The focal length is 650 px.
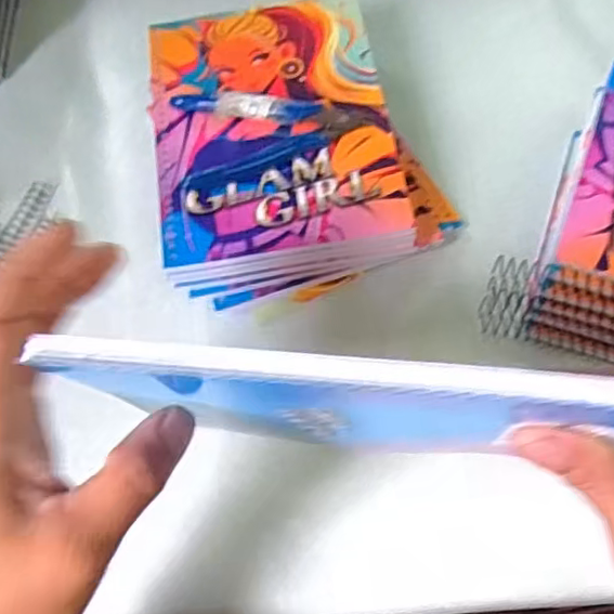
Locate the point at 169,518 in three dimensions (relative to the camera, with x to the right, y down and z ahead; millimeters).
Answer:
(-75, 114, 356)

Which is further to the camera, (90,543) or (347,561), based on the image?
(347,561)

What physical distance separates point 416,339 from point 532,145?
164 millimetres

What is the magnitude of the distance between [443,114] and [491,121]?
0.110ft

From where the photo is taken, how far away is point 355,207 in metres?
0.38

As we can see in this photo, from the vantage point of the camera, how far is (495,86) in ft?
1.54

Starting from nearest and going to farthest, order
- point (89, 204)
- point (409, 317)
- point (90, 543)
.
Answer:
point (90, 543)
point (409, 317)
point (89, 204)

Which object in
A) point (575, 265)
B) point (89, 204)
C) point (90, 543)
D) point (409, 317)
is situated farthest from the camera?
point (89, 204)

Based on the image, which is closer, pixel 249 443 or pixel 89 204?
pixel 249 443

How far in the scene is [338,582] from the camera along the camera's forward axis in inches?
13.56

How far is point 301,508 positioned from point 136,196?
23.6 cm

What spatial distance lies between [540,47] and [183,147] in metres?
0.28

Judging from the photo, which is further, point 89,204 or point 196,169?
point 89,204

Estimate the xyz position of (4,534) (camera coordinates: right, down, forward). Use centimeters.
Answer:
(-9.1, 6.8, 19.7)

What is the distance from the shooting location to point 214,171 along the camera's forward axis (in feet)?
1.31

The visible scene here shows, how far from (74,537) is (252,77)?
0.32m

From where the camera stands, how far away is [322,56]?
0.43m

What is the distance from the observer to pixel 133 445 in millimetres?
213

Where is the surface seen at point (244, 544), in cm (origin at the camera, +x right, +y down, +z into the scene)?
(-3.4, 12.7, 35.2)

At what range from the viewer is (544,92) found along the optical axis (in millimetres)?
463

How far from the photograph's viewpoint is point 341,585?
34.4 centimetres

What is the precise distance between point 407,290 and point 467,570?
16.2 centimetres

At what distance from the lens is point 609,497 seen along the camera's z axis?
20.8cm
